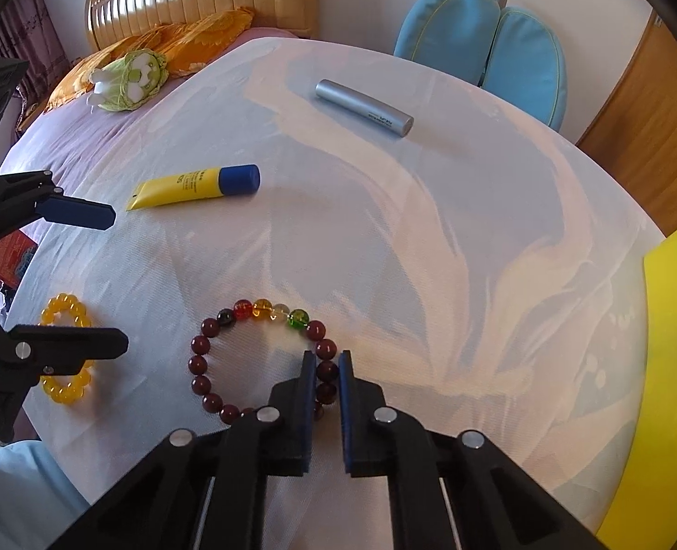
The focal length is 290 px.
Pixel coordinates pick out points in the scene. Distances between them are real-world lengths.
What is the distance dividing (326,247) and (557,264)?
0.522 feet

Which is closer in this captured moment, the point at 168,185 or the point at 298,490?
the point at 298,490

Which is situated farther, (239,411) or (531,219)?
(531,219)

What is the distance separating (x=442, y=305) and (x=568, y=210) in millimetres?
159

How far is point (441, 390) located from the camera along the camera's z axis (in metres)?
0.124

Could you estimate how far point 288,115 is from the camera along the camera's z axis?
19.7 cm

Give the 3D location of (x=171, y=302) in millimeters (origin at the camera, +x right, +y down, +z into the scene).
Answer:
(-92, 14, 137)

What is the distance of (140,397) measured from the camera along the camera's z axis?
115 millimetres

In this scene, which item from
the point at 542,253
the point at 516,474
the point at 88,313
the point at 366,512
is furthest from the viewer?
the point at 542,253

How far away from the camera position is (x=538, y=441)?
0.364 feet

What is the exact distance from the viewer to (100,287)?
5.43 inches

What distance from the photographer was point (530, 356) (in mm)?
130

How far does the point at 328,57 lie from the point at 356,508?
374 millimetres

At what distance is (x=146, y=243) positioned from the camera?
0.494 ft

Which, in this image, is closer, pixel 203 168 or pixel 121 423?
pixel 121 423

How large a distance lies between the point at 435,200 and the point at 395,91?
0.130m

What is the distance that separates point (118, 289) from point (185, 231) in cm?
5.9

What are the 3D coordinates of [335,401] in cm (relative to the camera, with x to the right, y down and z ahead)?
(-0.1, 5.7, 12.1)

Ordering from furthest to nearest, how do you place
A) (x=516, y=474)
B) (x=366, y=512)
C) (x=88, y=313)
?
(x=88, y=313)
(x=366, y=512)
(x=516, y=474)

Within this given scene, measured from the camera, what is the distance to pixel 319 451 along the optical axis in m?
0.112

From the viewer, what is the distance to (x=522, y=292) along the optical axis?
0.477 feet

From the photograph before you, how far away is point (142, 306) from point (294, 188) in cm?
11.6

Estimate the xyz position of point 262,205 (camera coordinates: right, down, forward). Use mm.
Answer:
(-45, -42, 162)
